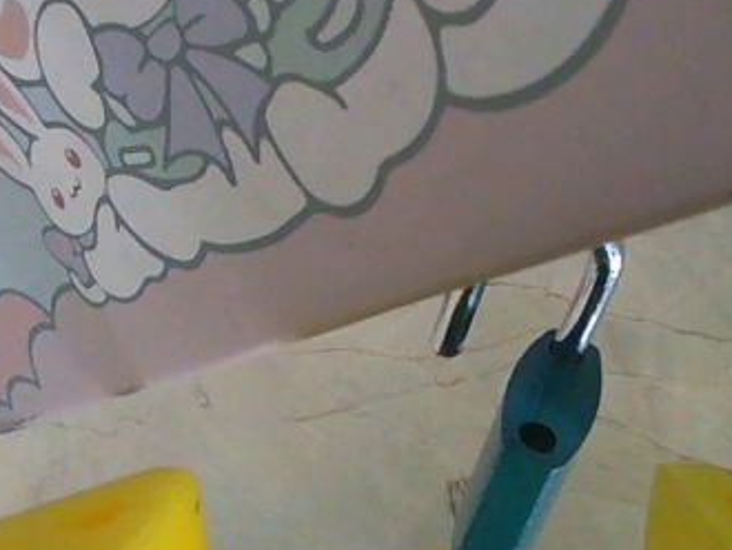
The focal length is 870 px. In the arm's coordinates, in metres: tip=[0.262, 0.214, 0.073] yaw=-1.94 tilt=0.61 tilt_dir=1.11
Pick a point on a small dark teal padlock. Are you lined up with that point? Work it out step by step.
Small dark teal padlock: at (544, 418)
Going straight down, the gripper lands at: (490, 438)
Offset right in the picture ~ 0.007 m
Offset up in the picture ~ 0.004 m
Picture right, in the arm's axes = (cos(yaw), sin(yaw)) = (cos(-1.94), sin(-1.94)) = (-0.361, -0.933)
Picture up, in the arm's axes = (-sin(yaw), cos(yaw)) = (0.933, -0.361)
Move = offset right * picture right + offset up * picture up = 0.007 * (-0.361, -0.933) + 0.004 * (0.933, -0.361) = (0.001, -0.008) m
New position = tip + move = (0.262, 0.214) + (0.001, -0.008) = (0.263, 0.206) m
Distance to move = sqrt(0.001**2 + (-0.008)**2) = 0.008 m
Lined up (within 0.02 m)? 0.008 < 0.02, so yes
